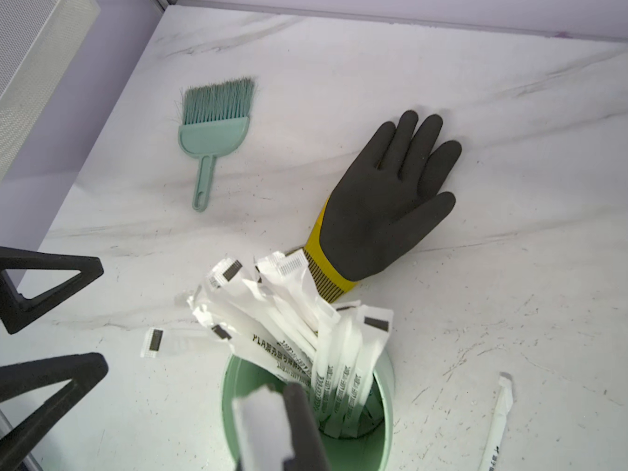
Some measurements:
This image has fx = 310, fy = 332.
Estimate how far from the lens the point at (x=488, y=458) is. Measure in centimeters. 29.2 centimeters.
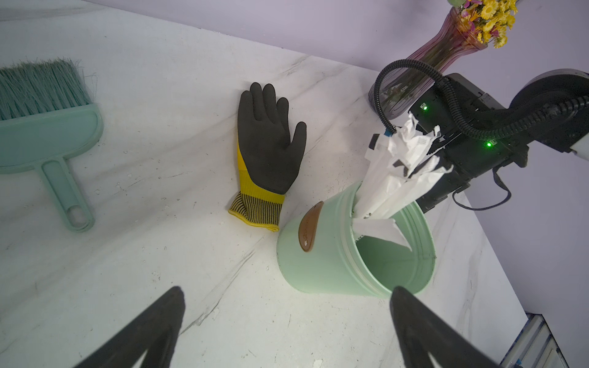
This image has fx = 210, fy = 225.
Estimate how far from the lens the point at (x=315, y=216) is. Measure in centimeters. 22.7 centimeters.
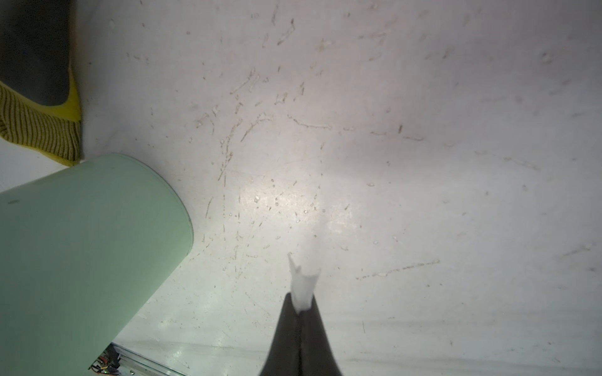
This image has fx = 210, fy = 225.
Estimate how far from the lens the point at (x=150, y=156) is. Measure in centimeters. 15.6 centimeters.
